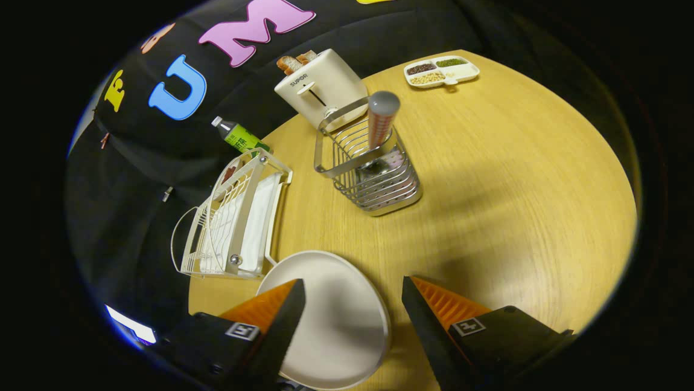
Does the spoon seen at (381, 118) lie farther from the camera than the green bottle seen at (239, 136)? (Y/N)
N.

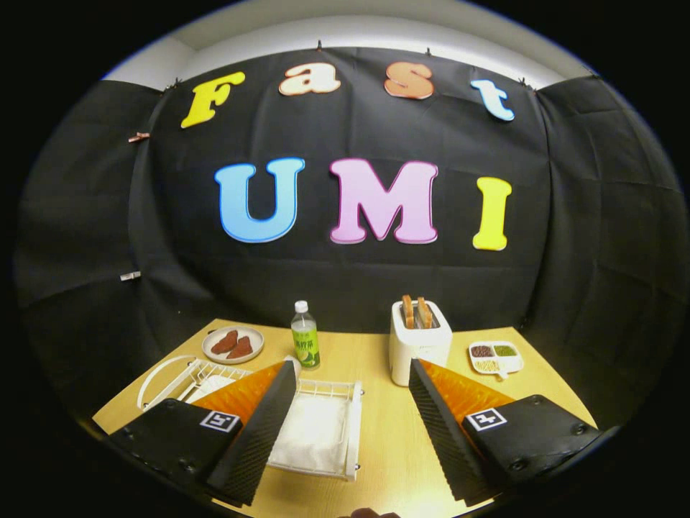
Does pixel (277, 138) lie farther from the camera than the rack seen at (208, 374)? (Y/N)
Y.

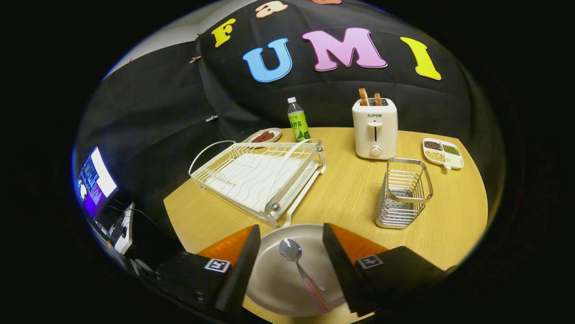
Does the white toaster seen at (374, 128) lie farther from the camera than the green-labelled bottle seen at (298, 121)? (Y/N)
N.

